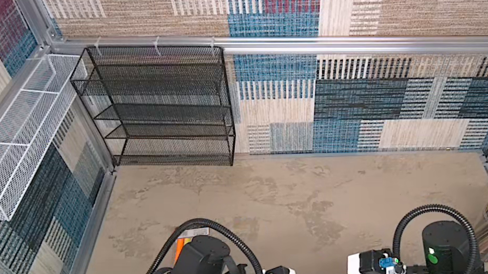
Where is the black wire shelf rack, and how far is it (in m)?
(150, 104), 1.117 m
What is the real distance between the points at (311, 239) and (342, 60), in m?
0.47
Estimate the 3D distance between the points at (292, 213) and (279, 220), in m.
0.04
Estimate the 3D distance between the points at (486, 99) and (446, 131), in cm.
14.3
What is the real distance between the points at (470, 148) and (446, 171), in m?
0.15
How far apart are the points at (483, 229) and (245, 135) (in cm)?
69.4
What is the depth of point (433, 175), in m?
1.17
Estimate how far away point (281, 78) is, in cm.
106.4
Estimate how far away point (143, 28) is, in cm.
93.6
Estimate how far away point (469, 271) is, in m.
0.51
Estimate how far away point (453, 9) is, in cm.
91.7
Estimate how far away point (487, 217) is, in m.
0.90
